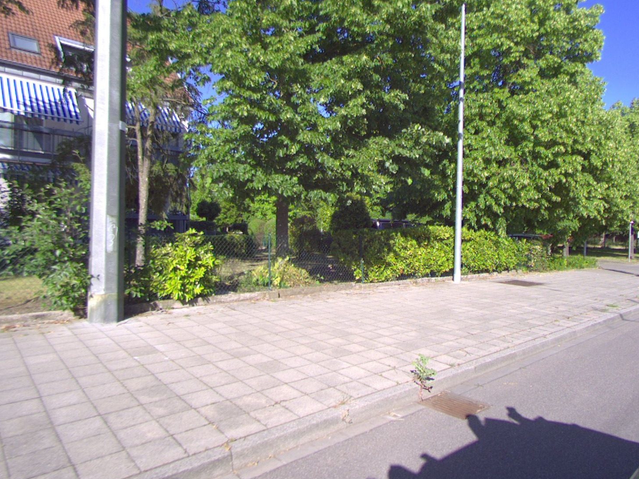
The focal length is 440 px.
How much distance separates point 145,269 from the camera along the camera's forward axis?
6.84 meters

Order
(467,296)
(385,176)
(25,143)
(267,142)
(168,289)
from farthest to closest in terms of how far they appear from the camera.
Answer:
(25,143), (467,296), (267,142), (385,176), (168,289)

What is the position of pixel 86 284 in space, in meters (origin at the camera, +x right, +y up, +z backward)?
(-3.24, -0.60, -6.09)

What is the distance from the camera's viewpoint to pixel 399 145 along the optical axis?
8174mm

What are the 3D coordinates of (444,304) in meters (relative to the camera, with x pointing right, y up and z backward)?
(2.28, -1.14, -8.02)

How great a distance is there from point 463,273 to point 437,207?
2189 mm

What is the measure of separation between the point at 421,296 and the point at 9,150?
14224 millimetres

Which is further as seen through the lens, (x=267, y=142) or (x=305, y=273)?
(x=305, y=273)

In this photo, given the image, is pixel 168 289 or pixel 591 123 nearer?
pixel 168 289

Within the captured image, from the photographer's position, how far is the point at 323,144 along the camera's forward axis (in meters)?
7.74

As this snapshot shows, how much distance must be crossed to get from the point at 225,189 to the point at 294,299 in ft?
7.56

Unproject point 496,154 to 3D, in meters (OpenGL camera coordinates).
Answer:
(5.03, 2.33, -12.46)

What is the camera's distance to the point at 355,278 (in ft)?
34.6

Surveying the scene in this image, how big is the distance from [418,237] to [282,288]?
15.1ft

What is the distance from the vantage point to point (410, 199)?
14.5 metres

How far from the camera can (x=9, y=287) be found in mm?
7539

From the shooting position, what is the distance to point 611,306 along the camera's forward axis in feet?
28.2

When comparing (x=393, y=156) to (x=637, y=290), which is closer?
(x=393, y=156)

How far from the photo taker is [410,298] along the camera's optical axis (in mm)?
8580

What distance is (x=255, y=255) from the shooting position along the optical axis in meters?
18.1

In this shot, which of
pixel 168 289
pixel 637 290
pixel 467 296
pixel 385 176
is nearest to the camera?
pixel 168 289

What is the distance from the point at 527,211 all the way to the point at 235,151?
10492mm

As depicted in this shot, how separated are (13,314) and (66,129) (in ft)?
45.7
